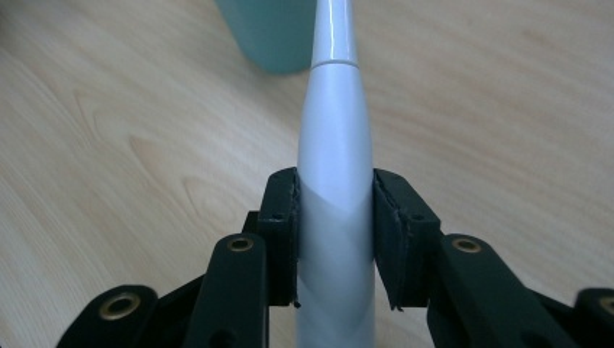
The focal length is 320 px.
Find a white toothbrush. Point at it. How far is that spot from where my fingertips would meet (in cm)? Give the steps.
Where the fingertips would meet: pixel (331, 192), depth ≈ 11.2 cm
White toothbrush: pixel (333, 218), depth ≈ 8.9 cm
Forward = object depth - fingertip depth = 8.9 - 11.2 = -2.3 cm
Right of the fingertips ≈ -0.1 cm
Down from the fingertips ≈ 0.6 cm
Straight-line distance = √(forward² + right² + down²) = √((-2.3)² + (-0.1)² + 0.6²) = 2.4 cm
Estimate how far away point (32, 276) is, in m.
0.186
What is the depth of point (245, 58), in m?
0.238
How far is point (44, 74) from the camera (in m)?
0.255
